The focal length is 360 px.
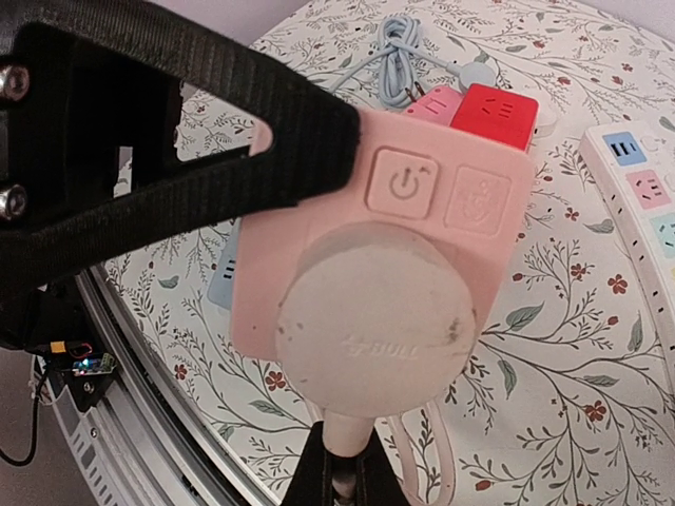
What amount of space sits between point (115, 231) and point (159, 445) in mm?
286

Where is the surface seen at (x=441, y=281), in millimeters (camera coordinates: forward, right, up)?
(57, 17, -5)

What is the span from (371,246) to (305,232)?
1.9 cm

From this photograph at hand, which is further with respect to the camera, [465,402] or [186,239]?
[186,239]

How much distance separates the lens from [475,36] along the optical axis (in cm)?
37.3

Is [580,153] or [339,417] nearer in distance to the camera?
[339,417]

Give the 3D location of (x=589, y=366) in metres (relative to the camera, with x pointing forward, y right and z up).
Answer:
(0.199, 0.173, -0.080)

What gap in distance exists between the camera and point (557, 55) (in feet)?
1.08

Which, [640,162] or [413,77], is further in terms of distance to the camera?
[413,77]

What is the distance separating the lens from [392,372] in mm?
62

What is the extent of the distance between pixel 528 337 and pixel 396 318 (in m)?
0.21

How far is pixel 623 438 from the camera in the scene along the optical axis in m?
0.17

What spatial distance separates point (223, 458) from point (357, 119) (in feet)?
0.89

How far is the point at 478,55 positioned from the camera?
13.96 inches

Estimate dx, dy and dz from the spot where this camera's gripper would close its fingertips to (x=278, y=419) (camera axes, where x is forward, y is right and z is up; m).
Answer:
(0.150, -0.045, -0.071)

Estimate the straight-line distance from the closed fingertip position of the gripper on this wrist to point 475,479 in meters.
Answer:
0.16

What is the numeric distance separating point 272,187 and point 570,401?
0.24 meters

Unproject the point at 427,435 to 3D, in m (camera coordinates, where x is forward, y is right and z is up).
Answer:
(0.213, 0.059, -0.122)

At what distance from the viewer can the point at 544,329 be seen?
0.22m

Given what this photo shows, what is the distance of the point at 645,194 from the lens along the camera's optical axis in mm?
206

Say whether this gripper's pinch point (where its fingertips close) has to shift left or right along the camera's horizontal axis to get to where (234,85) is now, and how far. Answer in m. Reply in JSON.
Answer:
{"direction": "left", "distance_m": 0.018}

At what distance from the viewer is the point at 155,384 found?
0.921 ft

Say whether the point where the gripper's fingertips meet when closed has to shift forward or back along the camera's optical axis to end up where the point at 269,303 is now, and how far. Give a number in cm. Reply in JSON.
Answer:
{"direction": "back", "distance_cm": 1.8}

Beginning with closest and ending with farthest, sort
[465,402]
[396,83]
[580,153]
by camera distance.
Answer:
[465,402] < [580,153] < [396,83]

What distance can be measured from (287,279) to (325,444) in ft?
0.13

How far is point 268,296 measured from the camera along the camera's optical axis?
7.4cm

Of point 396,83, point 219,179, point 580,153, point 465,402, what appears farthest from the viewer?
point 396,83
